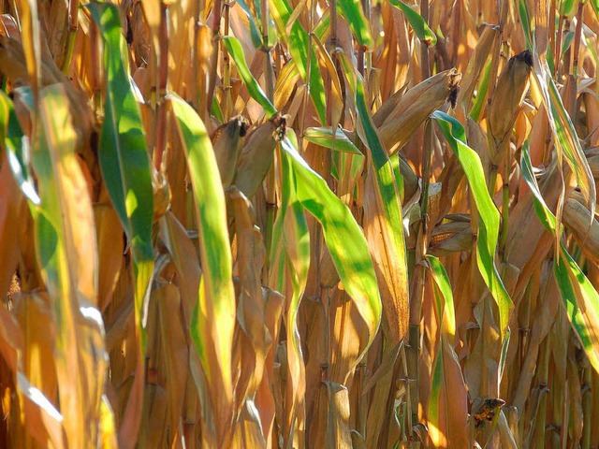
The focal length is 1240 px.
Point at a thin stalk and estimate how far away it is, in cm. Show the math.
Position in the image: (504, 207)
Edge pixels: (502, 260), (508, 149)
Size in the image = √((508 − 502)² + (260 − 149)²) = 111 px
True size ≈ 22.5 cm
Depth = focal length × true size / size in the image = 1240 × 22.5 / 111 = 251.4 cm
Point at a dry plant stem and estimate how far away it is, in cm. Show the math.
Position in the image: (542, 396)
Edge pixels: (537, 447), (549, 334)
Size in the image = √((549 − 537)² + (447 − 334)²) = 114 px
True size ≈ 26.0 cm
Depth = focal length × true size / size in the image = 1240 × 26.0 / 114 = 282.8 cm
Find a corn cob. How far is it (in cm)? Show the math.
Position in the image: (508, 97)
Edge pixels: (493, 161), (524, 50)
Size in the image = √((524 − 493)² + (161 − 50)²) = 115 px
True size ≈ 22.2 cm
Depth = focal length × true size / size in the image = 1240 × 22.2 / 115 = 239.4 cm
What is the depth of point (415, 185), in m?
2.422
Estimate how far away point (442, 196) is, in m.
2.474
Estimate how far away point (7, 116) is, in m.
1.732
